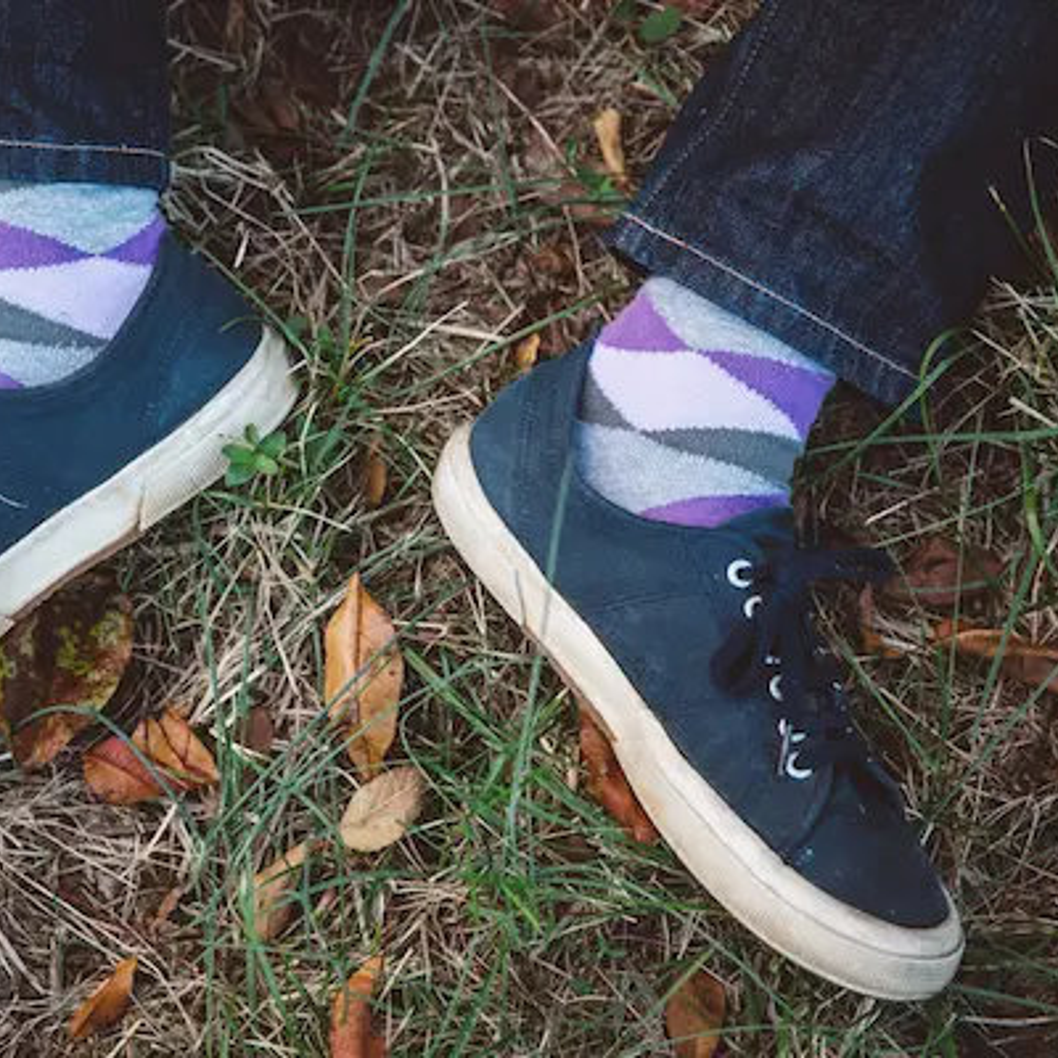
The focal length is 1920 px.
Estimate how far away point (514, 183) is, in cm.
79.9
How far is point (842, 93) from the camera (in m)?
0.688
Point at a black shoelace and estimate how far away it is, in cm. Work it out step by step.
Position in the image: (800, 657)
Opposite edges: (792, 548), (810, 773)
Span in the image = sqrt((810 - 792)**2 + (773 - 548)**2) = 226 px
Real span ~ 8.5 cm
Depth = focal length * real span / span in the image = 1920 * 8.5 / 226 = 72.2 cm
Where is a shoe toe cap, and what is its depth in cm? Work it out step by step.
Position in the image: (874, 863)
Opposite edges: (823, 821), (942, 921)
Span in the image = sqrt((942 - 823)**2 + (921 - 821)**2) = 155 px
Real span ~ 5.7 cm
Depth = focal length * real span / span in the image = 1920 * 5.7 / 155 = 70.6 cm
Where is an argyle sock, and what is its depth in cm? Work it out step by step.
Position in the image: (694, 411)
Opposite edges: (588, 371), (800, 450)
Span in the image = sqrt((800 - 588)**2 + (450 - 371)**2) = 226 px
Real span ~ 8.6 cm
Depth = focal length * real span / span in the image = 1920 * 8.6 / 226 = 73.1 cm
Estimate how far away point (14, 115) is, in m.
0.707
